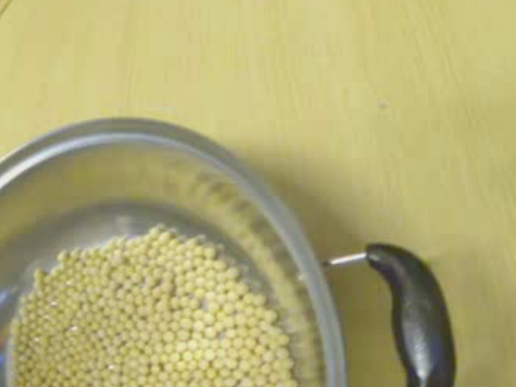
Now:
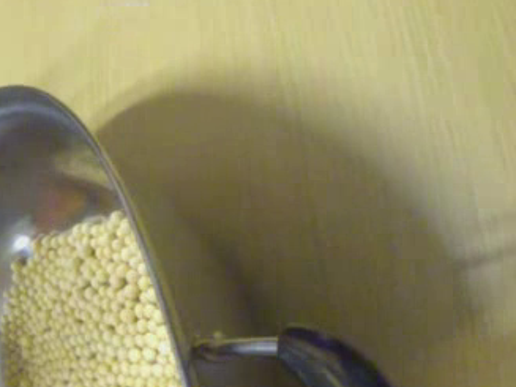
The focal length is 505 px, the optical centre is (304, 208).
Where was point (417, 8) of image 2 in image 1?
[387, 148]
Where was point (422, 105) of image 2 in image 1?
[386, 212]
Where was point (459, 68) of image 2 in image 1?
[413, 190]
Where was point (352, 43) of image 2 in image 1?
[338, 167]
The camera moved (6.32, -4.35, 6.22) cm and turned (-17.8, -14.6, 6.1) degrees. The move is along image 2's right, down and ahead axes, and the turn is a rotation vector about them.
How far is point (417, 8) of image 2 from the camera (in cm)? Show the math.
In image 1: (387, 148)
Lens distortion: too large to triangulate
Estimated depth ~ 17.9 cm
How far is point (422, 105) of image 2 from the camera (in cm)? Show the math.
In image 1: (386, 212)
Lens distortion: too large to triangulate
Estimated depth ~ 17.8 cm
